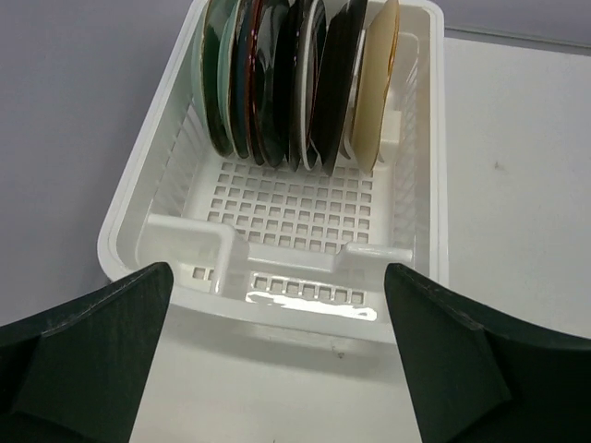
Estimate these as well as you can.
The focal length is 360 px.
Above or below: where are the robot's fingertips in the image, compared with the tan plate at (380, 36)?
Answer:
In the image, the robot's fingertips are below the tan plate at (380, 36).
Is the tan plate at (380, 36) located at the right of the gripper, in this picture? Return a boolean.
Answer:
true
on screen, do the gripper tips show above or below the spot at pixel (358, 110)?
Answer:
In the photo, the gripper tips are below the spot at pixel (358, 110).
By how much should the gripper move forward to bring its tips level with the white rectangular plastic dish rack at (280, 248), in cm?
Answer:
I'd say 16.9 cm.
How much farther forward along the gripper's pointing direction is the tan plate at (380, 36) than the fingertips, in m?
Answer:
0.287 m along the approach axis.
